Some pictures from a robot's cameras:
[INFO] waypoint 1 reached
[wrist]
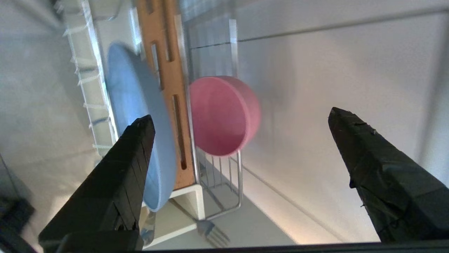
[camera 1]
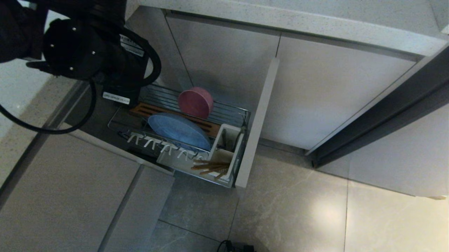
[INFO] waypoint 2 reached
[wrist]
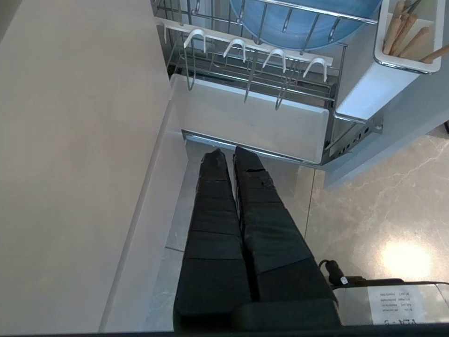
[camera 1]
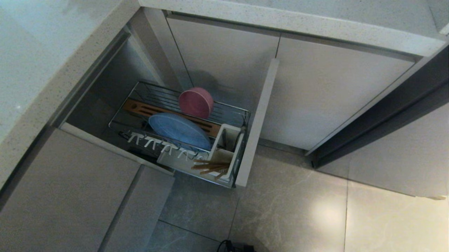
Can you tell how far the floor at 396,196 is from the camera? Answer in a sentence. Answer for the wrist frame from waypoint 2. That's 36.3 inches.
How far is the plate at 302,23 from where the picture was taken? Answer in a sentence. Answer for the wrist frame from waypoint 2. The plate at 302,23 sits about 17.3 inches away.
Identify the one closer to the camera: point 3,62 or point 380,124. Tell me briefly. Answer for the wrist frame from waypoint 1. Point 380,124.
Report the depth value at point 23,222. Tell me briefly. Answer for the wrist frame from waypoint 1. 27.9 inches.
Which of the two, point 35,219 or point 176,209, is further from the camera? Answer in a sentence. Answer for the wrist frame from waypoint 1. Point 35,219 is the more distant one.
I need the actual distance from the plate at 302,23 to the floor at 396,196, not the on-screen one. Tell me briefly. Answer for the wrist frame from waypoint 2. Best guess: 27.2 inches.
